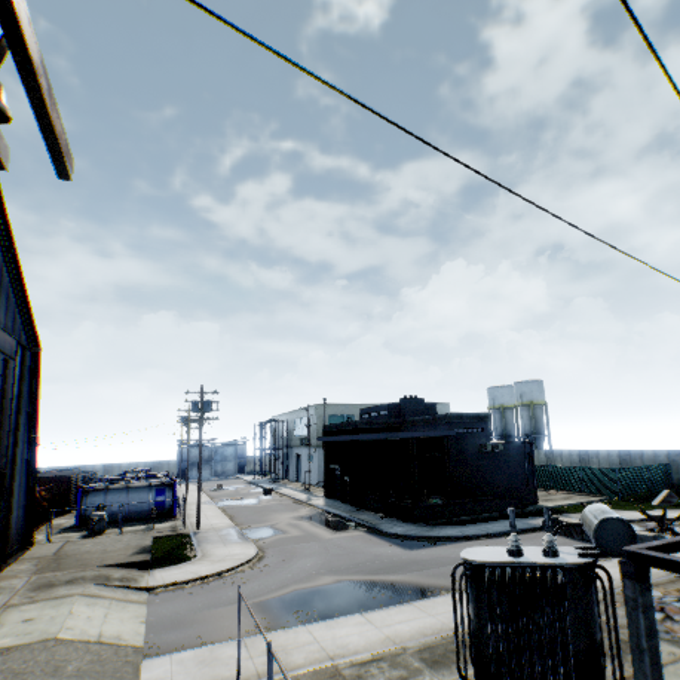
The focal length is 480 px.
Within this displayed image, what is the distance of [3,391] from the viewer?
22924mm

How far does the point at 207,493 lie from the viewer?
6009 cm

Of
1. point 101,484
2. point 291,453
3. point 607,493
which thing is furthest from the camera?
point 291,453

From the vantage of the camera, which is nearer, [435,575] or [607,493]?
[435,575]

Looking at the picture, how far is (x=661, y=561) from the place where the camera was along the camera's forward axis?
21.9 ft

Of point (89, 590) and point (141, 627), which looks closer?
point (141, 627)

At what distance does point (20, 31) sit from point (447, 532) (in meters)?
29.1

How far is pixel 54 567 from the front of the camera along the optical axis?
2269 centimetres

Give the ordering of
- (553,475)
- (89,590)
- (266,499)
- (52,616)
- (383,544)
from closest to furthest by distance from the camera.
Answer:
(52,616) < (89,590) < (383,544) < (553,475) < (266,499)

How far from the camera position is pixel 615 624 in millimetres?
9143

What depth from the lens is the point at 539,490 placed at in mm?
42875

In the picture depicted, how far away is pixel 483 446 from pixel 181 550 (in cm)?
2091

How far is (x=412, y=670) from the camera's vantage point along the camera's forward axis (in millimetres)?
11272

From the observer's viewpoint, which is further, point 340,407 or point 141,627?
point 340,407

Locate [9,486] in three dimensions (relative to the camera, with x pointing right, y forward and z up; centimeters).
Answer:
(-1567, 2453, -714)

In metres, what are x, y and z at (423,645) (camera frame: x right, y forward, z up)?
(2.37, 12.58, -8.38)

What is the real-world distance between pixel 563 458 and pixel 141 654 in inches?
1819

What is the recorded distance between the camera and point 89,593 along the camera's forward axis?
60.7 feet

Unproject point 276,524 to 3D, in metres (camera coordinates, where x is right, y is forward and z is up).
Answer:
(-4.27, 34.45, -13.39)

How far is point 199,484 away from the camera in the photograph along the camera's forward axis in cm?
3361

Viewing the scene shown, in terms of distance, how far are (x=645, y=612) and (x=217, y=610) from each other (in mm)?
14814

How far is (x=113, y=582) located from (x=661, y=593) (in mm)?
20784

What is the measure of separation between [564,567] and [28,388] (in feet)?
92.1
